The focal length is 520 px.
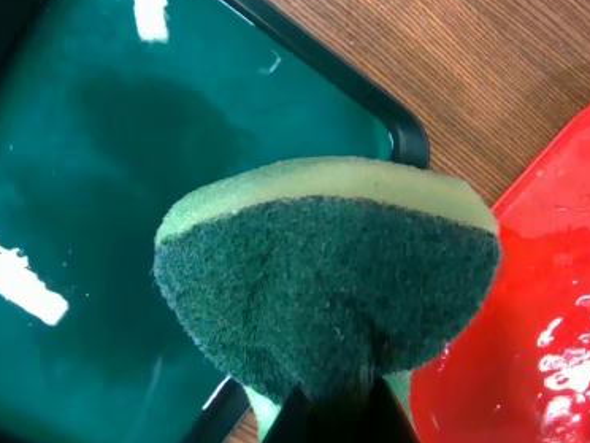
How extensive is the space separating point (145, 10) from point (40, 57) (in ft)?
0.172

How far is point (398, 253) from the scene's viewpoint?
0.086m

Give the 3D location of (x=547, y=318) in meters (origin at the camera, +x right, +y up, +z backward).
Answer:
(0.145, -0.056, -0.282)

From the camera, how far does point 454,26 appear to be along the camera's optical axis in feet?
0.807

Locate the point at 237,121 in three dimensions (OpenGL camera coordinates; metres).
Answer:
(-0.027, 0.048, -0.252)

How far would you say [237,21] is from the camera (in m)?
0.241

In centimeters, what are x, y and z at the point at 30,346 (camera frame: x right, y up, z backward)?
(-13.7, -6.5, -28.1)

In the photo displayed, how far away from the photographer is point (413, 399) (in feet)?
0.959

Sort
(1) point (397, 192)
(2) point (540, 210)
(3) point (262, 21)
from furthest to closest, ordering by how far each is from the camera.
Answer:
(2) point (540, 210)
(3) point (262, 21)
(1) point (397, 192)

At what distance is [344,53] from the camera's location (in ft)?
0.815

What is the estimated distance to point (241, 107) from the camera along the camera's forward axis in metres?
0.250

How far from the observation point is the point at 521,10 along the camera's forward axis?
0.244m

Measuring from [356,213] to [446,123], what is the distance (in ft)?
0.630

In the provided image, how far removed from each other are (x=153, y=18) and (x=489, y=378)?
10.27 inches

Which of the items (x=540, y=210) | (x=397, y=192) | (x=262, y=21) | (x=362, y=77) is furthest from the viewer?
(x=540, y=210)

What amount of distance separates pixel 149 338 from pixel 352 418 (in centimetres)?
21.6

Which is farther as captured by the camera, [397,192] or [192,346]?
[192,346]

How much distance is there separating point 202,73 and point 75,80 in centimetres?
5.8

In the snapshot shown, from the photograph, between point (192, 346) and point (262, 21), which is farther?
point (192, 346)

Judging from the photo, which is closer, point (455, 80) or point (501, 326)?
point (455, 80)

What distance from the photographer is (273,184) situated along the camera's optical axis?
0.088 meters

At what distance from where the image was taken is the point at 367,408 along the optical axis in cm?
8.2

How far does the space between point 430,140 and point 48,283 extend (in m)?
0.207
